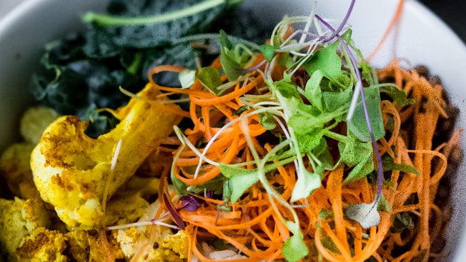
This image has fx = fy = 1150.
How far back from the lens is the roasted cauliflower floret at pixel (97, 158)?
The camera is separated from the roasted cauliflower floret at pixel (97, 158) by 0.370 m.
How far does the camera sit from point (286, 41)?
The image puts point (286, 41) at a depth of 0.388 m.
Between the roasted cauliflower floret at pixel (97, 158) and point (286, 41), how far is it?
The actual distance between point (286, 41) and the roasted cauliflower floret at pixel (97, 158) is close to 0.075 m.
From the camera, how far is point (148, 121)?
Looking through the camera, point (148, 121) is about 0.379 m away.
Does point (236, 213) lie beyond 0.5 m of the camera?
no
